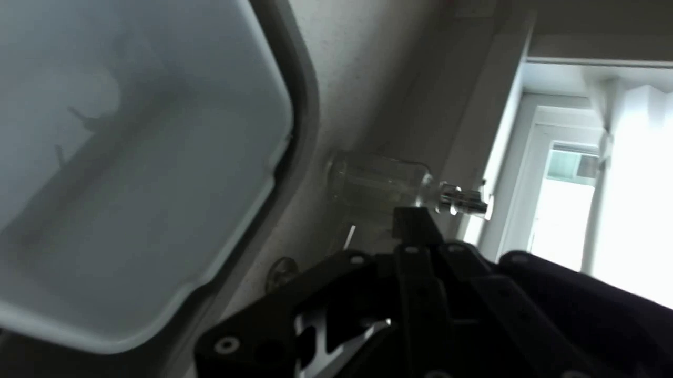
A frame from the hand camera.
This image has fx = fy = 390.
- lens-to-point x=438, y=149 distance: 59.5 centimeters
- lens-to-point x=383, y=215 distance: 49.7 centimeters
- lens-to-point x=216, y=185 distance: 43.0 centimeters
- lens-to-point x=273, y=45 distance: 41.2 centimeters
